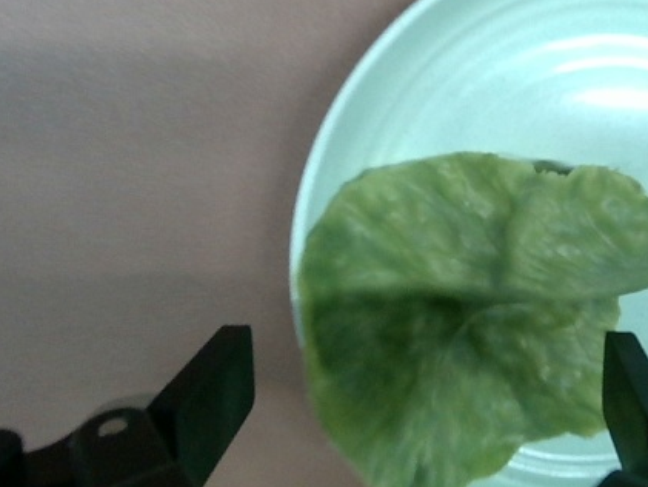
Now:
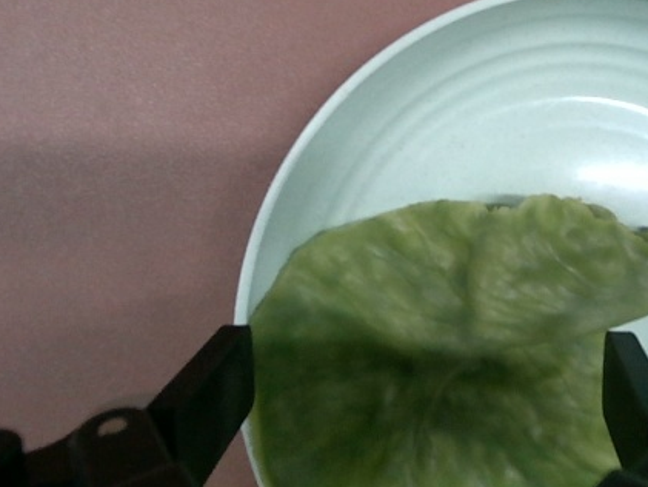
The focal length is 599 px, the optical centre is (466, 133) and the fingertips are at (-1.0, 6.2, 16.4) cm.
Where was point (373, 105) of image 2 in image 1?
[421, 40]
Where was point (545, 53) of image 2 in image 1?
out of view
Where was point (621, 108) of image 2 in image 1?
out of view
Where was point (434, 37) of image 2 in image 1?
out of view
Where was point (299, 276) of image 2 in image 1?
[348, 208]
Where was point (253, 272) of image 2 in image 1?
[310, 199]
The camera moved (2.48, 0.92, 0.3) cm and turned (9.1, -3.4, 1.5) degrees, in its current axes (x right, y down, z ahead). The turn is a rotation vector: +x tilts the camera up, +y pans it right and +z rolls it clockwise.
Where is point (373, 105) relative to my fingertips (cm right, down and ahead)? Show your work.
Match in image 1: (421, 40)
Lens distortion: small
Without the rotation = (421, 40) rotated by (-9.1, 3.4, -1.5) degrees = (456, 137)
Shift in x = 456 - 373 = 83 px
Pixels from centre = 456 - 466 = -10 px
Depth = (focal length * move right - pixels from centre * move ahead) / shift = (599 * 2.48 - (-10) * 0.3) / 83 = (1485.52 - (-3)) / 83 = 1488.52 / 83 = 17.9 cm
Right of the camera = (x - centre x) * depth / focal length = (373 - 466) * 17.9 / 599 = -2.8 cm
Down from the camera = (y - centre y) * depth / focal length = (105 - 133) * 17.9 / 599 = -0.8 cm
From the fingertips = (right, down, depth) - fingertips = (-2.8, -0.8, 17.9) - (-1.0, 6.2, 16.4) = (-1.8, -7.0, 1.5) cm
Would the fingertips close on that exact spot? no
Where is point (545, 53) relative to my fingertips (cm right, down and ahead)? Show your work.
Match in image 1: out of view, so can't triangulate
Depth by eye ≈ 18.8 cm
Right of the camera = (x - centre x) * depth / focal length = (545 - 466) * 18.8 / 599 = 2.5 cm
Down from the camera = (y - centre y) * depth / focal length = (53 - 133) * 18.8 / 599 = -2.5 cm
From the fingertips = (right, down, depth) - fingertips = (2.5, -2.5, 18.8) - (-1.0, 6.2, 16.4) = (3.5, -8.7, 2.4) cm
Would the fingertips close on that exact spot? no
